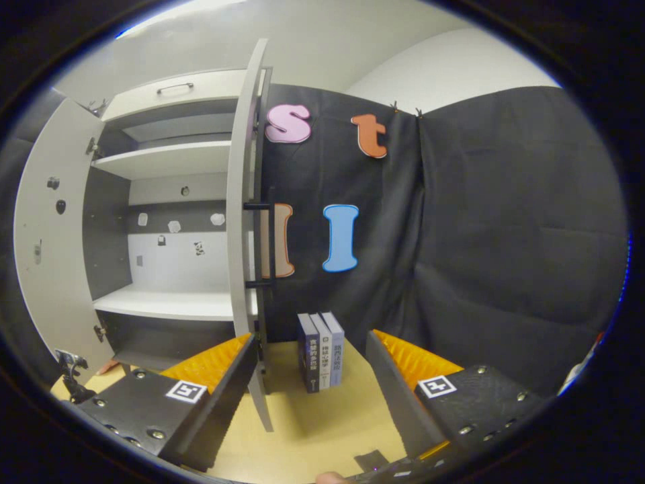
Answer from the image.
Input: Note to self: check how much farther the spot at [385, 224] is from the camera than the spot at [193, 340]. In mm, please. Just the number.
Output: 334
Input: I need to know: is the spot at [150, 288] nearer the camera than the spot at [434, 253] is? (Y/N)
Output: Y.
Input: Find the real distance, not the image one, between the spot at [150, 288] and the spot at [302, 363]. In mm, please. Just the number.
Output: 611
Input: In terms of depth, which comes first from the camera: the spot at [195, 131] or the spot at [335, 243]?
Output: spot at [195, 131]
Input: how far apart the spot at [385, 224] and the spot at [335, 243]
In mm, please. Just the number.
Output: 228
